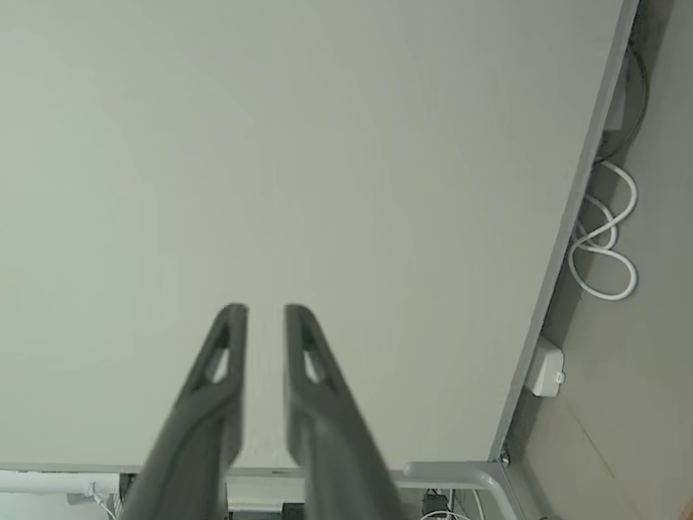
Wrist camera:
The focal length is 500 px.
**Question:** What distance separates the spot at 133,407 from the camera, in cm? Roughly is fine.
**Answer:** 85 cm

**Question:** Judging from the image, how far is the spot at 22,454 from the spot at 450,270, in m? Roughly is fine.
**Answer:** 0.88 m

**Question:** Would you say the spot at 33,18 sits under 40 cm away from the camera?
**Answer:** nope

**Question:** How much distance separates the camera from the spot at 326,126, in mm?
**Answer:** 682 mm

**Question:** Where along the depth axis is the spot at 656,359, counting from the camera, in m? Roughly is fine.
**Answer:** 0.71 m

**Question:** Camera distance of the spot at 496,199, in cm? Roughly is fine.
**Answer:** 77 cm

